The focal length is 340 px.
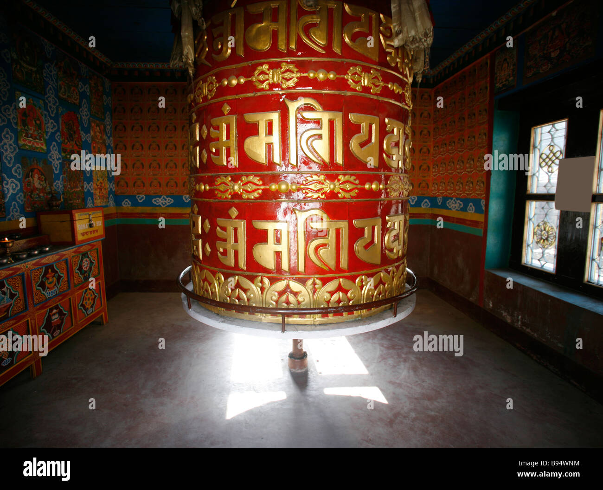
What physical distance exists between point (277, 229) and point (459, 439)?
83.1 inches

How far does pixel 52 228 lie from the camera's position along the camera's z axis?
4.19 metres

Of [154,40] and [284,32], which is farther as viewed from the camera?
[154,40]

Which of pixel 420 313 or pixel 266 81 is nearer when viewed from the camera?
pixel 266 81

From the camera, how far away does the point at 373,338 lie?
4.43m

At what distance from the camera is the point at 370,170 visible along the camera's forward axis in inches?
85.2

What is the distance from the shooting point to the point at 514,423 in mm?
2758

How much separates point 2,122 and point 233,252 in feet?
11.3

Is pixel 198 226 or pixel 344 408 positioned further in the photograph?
pixel 344 408

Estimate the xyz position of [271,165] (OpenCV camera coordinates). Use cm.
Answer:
(-18, -48, 207)

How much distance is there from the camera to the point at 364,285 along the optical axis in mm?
2266

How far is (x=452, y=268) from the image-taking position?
562cm

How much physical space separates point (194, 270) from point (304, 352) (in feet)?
5.41

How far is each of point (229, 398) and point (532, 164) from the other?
435cm

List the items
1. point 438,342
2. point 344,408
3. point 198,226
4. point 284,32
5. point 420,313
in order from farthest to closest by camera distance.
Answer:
point 420,313
point 438,342
point 344,408
point 198,226
point 284,32

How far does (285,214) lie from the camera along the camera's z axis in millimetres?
2092

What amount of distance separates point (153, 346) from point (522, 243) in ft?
15.8

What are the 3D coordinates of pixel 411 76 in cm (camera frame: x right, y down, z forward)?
(79, -121, 246)

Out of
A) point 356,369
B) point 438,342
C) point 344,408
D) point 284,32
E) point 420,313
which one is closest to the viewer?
point 284,32

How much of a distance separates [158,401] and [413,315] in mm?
3689

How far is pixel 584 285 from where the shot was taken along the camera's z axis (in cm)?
346

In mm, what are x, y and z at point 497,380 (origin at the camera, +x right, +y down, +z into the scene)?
(1960, 1349, 3424)

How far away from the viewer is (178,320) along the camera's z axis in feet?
16.8
